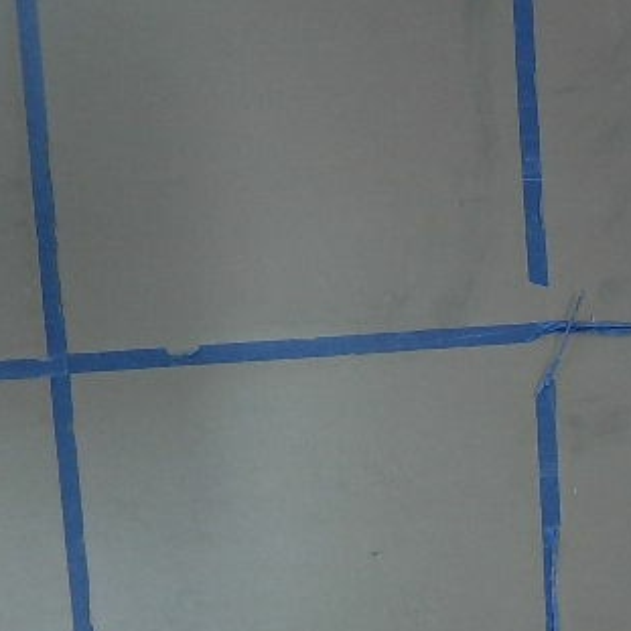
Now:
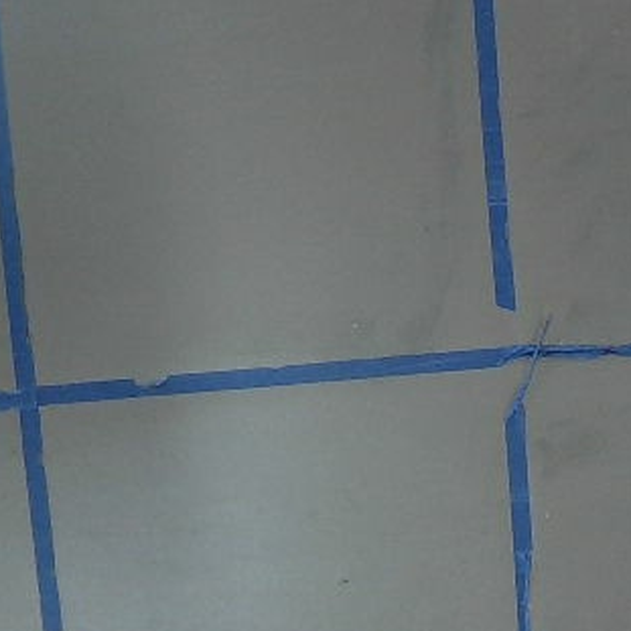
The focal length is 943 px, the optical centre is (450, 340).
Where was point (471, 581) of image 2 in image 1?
[499, 555]
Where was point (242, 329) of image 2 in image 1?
[275, 300]
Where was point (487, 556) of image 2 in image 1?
[515, 531]
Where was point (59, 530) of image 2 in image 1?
[89, 499]
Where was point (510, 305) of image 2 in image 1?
[543, 281]
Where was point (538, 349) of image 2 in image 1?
[570, 326]
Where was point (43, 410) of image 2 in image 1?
[74, 378]
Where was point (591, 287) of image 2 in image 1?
[623, 264]
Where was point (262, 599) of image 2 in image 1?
[290, 570]
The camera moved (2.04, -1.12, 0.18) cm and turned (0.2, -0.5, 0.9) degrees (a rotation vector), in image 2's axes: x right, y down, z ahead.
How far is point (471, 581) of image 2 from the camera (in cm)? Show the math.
Match in image 1: (499, 555)
Lens distortion: small
Without the rotation = (499, 555) rotated by (-0.2, 0.5, -0.9) degrees = (511, 558)
Parallax in x = 511 - 471 = 40 px
Pixels from centre = 511 - 450 = 61 px
Depth = (focal length × move right - pixels from centre × move ahead) / parallax = (943 × 2.04 - 61 × 0.18) / 40 = (1923.72 - 10.98) / 40 = 1912.74 / 40 = 47.8 cm
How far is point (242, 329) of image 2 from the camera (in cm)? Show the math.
Match in image 1: (275, 300)
Lens distortion: small
Without the rotation = (275, 300) rotated by (-0.2, 0.5, -0.9) degrees = (283, 306)
Parallax in x = 283 - 242 = 41 px
Pixels from centre = 283 - 450 = -167 px
Depth = (focal length × move right - pixels from centre × move ahead) / parallax = (943 × 2.04 - (-167) × 0.18) / 41 = (1923.72 - (-30.06)) / 41 = 1953.78 / 41 = 47.7 cm
